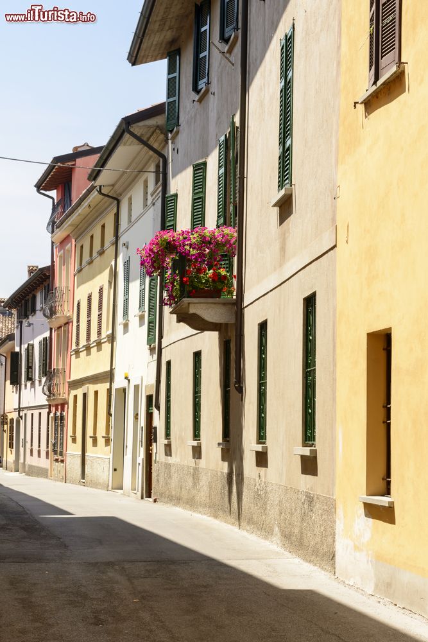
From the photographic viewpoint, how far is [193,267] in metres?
15.8

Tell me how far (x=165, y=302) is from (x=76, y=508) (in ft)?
14.9

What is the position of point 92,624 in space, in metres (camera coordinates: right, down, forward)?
(-0.90, 2.26, 7.72)

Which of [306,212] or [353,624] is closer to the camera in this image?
[353,624]

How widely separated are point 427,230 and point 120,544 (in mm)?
6568

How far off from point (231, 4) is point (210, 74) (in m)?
1.87

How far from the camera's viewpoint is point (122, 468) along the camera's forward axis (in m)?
28.1

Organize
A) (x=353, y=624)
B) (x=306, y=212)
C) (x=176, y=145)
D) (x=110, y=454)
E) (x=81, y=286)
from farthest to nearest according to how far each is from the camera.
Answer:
1. (x=81, y=286)
2. (x=110, y=454)
3. (x=176, y=145)
4. (x=306, y=212)
5. (x=353, y=624)

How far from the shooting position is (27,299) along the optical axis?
49.8m

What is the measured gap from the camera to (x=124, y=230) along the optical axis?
2827 cm

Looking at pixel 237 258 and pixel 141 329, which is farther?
pixel 141 329

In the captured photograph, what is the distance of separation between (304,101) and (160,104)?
11091 mm

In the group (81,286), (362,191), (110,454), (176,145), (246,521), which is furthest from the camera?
(81,286)

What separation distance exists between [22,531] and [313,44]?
7.43m

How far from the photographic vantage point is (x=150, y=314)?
23.8 m

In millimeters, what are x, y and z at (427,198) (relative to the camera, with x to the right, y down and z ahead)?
(1667, -954, 8086)

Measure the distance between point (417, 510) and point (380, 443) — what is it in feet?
4.45

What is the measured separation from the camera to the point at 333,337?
34.4 feet

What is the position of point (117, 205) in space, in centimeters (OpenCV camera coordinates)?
(-276, -330, 2952)

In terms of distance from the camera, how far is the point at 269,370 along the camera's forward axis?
13.4 m

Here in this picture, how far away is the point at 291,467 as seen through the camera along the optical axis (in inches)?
476

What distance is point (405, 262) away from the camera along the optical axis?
8.50 metres

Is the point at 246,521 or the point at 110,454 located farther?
the point at 110,454
